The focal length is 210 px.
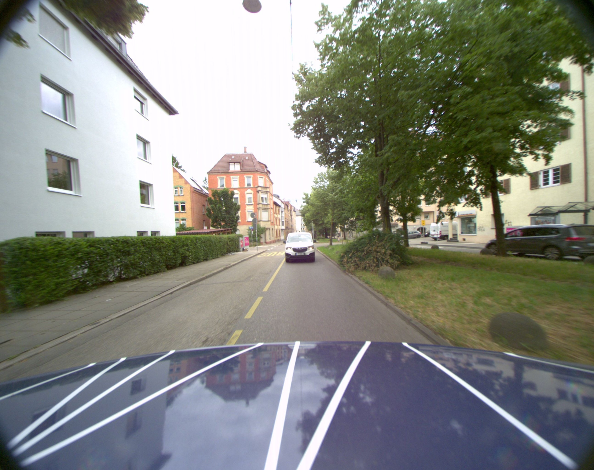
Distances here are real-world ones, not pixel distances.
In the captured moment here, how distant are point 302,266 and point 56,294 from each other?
8.54m

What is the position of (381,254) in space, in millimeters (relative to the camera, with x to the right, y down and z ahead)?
(3126, 634, 7819)

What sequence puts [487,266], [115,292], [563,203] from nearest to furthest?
1. [115,292]
2. [487,266]
3. [563,203]

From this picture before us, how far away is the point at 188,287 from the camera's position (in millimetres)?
7455

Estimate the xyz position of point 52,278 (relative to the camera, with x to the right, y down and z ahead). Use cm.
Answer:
(-629, 105, 534)

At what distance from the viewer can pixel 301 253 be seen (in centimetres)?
1278

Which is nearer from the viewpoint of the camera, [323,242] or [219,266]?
[219,266]

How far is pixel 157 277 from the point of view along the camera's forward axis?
364 inches

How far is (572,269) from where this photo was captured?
21.3 ft

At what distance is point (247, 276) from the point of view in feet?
30.4

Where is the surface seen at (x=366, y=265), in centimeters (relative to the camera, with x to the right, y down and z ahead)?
(257, 107, 788)

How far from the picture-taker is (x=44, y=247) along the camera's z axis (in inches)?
207

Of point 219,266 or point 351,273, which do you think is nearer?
point 351,273

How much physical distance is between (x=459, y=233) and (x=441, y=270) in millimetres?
22021

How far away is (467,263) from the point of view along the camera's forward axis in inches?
325

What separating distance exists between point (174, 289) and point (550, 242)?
1609 cm

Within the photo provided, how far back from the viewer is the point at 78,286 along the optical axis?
6383 mm

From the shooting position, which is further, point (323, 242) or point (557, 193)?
point (323, 242)

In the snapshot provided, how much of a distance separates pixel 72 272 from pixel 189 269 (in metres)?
5.47

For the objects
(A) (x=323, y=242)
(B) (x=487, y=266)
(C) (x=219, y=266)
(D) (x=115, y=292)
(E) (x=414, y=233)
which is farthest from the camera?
(E) (x=414, y=233)

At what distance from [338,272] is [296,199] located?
23.3m

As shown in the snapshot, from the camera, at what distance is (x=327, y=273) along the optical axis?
8.87m

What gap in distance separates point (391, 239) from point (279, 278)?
15.1ft
